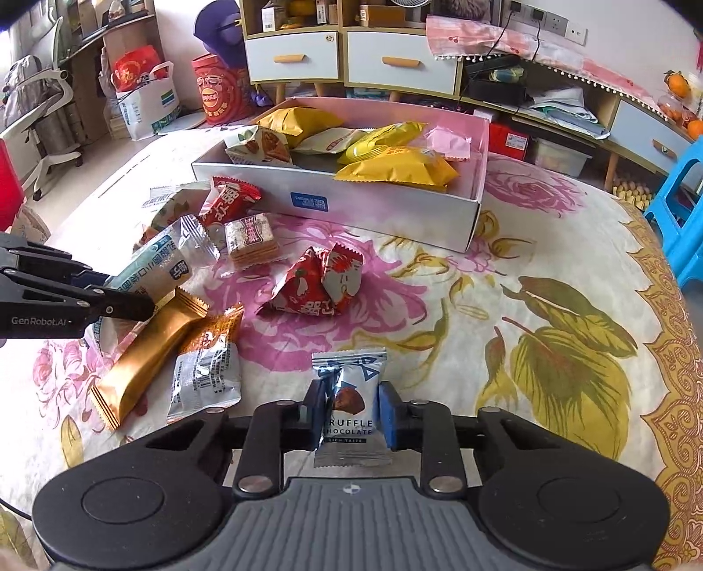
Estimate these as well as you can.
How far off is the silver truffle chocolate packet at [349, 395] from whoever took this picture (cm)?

Around 12.0 cm.

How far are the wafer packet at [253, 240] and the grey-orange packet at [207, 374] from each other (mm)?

They're about 100 mm apart.

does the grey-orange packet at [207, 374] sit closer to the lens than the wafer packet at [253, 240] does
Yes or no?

Yes.

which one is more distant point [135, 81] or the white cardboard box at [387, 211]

Point [135, 81], I'd say.

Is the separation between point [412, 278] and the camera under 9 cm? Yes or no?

No.

